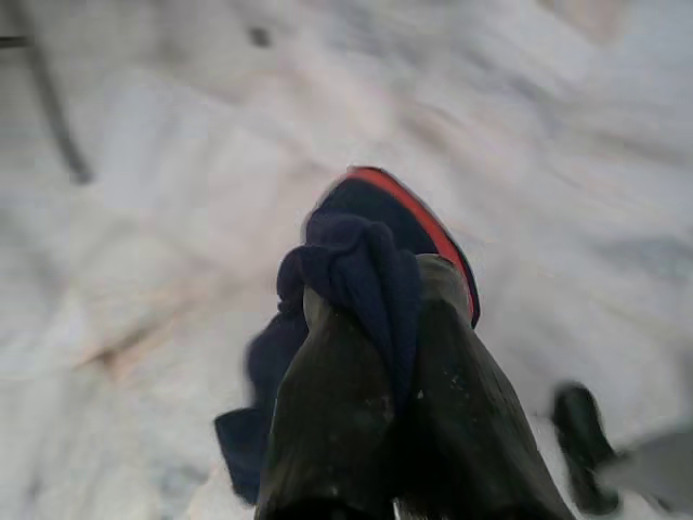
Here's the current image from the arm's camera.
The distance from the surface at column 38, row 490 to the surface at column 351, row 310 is 0.783 m.
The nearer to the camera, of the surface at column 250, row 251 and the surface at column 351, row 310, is the surface at column 351, row 310.
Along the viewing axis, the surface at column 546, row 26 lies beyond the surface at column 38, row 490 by 0.245 m.
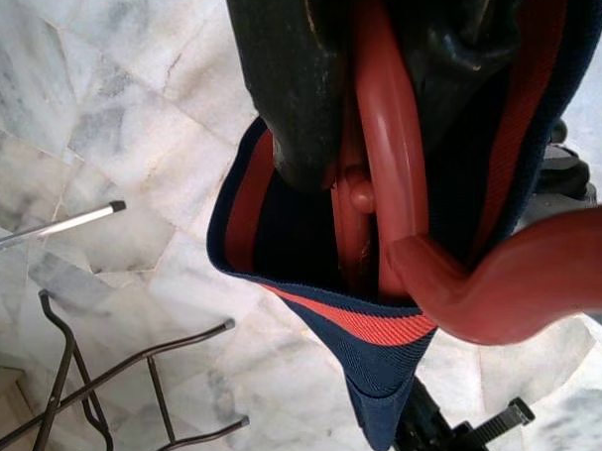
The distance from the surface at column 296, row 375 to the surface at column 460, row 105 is 1.160 m.
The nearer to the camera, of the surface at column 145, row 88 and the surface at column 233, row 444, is the surface at column 145, row 88.
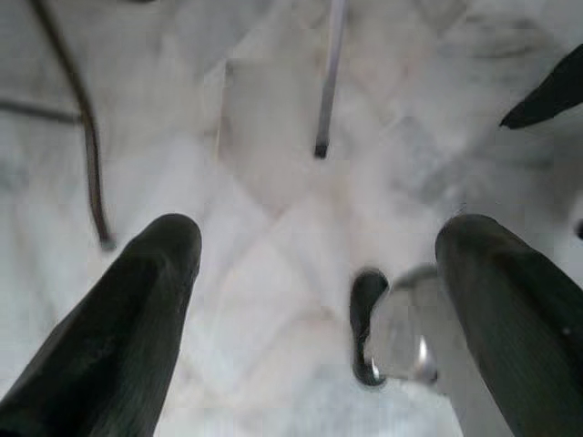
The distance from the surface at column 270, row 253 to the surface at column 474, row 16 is 0.625 m.
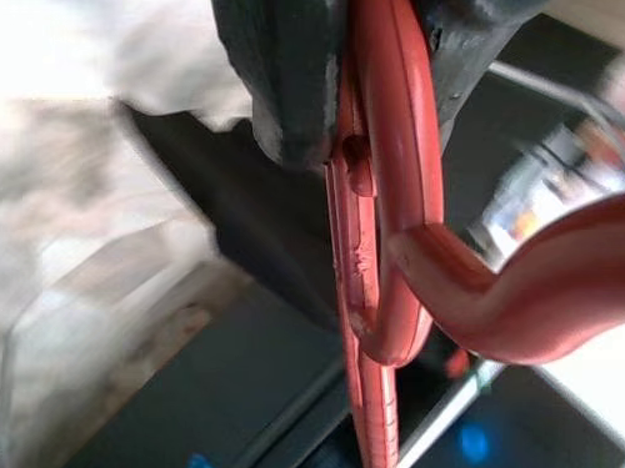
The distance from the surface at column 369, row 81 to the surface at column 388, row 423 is 0.095 m.
